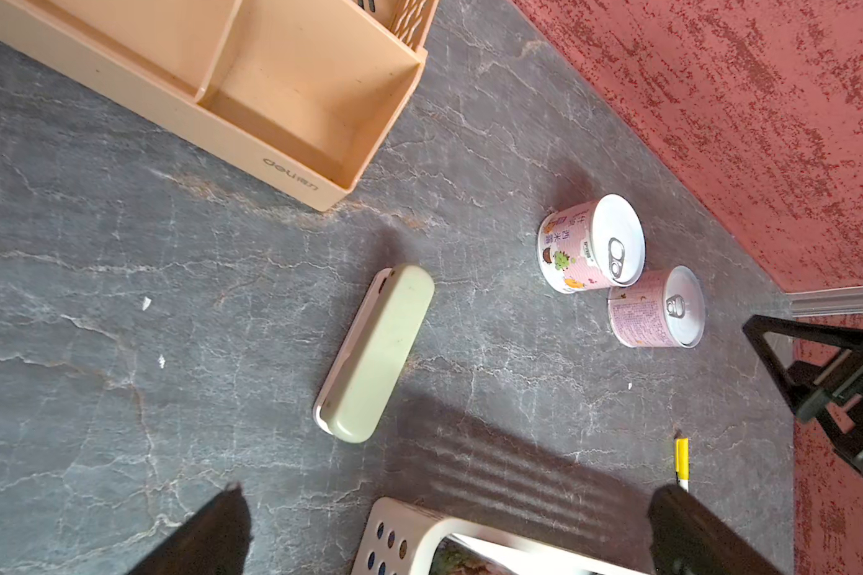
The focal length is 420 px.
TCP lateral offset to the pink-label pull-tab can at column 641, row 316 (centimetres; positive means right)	18.9
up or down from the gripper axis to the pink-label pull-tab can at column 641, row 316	down
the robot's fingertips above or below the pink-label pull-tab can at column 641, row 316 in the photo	below
